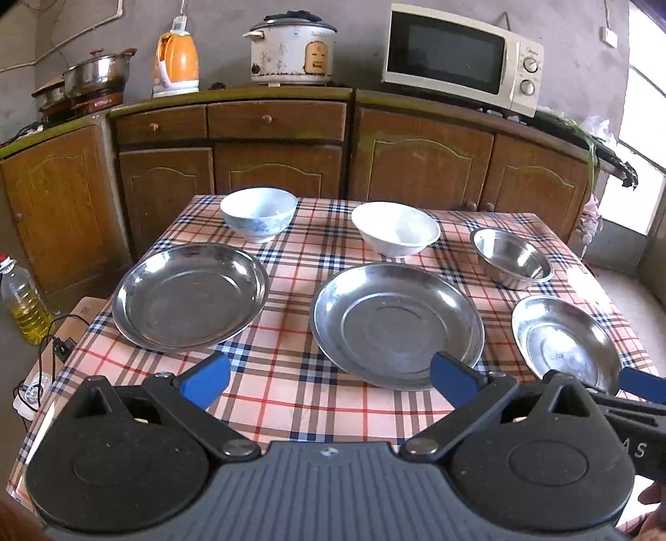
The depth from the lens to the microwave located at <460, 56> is 63.2 cm.
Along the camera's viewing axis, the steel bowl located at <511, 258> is 53.1 cm out.
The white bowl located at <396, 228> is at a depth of 56.6 cm.
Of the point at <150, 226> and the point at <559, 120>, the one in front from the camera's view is the point at <559, 120>.
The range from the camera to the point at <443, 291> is 42.2 cm.
